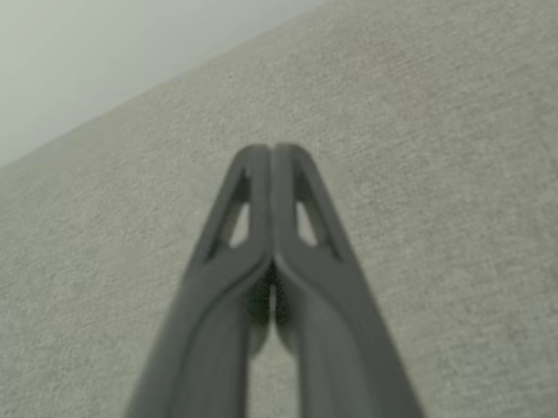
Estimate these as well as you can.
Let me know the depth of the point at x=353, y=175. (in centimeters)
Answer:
27.6 centimeters
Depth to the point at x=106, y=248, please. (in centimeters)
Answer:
34.0 centimeters
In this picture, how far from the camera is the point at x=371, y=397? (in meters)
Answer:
0.067 meters
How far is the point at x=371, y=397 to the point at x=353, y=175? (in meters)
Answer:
0.213 meters
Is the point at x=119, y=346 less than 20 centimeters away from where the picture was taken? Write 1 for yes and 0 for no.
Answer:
0
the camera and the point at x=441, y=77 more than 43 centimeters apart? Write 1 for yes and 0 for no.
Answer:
0
